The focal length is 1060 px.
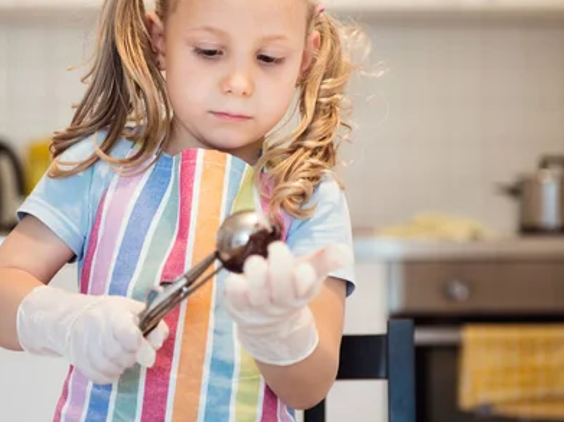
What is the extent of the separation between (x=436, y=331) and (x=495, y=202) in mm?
626

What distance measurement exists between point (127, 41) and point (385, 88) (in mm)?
1897

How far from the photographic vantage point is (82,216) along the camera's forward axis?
2.76ft

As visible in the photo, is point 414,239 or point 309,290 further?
point 414,239

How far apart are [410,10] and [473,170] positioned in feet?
1.59

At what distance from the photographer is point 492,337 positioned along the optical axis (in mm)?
2204

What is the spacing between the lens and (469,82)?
273 cm

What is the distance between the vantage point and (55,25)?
8.52 ft

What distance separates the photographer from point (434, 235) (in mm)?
2305

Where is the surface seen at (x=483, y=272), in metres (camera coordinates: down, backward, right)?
(0.13, -2.25, 0.42)

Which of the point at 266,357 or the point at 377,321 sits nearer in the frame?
the point at 266,357

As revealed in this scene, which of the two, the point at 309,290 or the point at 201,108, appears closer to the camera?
the point at 309,290

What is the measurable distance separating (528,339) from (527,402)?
0.43ft

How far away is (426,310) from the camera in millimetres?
2233

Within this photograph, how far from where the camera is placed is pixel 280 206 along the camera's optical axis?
0.82 m

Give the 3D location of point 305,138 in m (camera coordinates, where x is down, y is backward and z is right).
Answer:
(-0.06, -0.86, 0.02)

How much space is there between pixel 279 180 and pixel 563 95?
2.04 meters

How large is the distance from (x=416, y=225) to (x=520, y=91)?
1.87 ft

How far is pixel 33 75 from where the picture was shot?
2.62 meters

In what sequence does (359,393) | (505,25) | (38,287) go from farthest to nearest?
(505,25)
(359,393)
(38,287)

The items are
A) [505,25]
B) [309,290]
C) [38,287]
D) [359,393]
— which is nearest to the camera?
[309,290]

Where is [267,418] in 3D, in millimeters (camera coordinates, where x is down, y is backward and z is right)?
(160, -821, -11)

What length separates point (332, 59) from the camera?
2.95 ft
